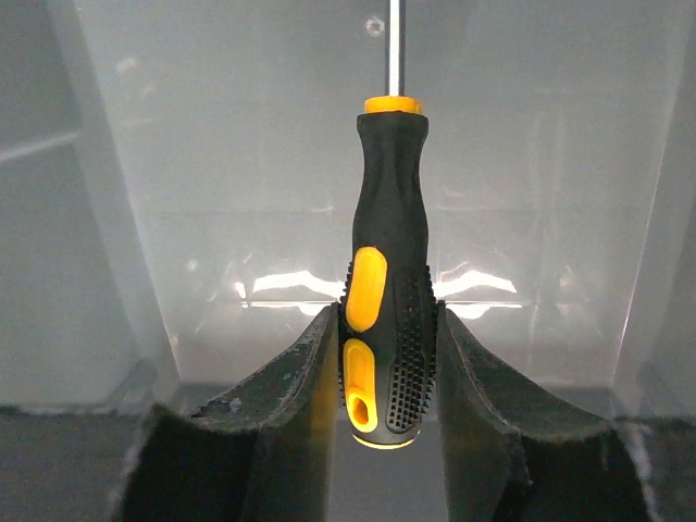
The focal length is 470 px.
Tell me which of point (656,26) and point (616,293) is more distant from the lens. point (616,293)
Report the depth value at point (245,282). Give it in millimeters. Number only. 248
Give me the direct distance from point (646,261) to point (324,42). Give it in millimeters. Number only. 177
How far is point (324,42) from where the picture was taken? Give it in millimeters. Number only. 192
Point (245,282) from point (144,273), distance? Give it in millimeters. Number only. 51
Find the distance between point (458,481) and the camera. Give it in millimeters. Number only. 86
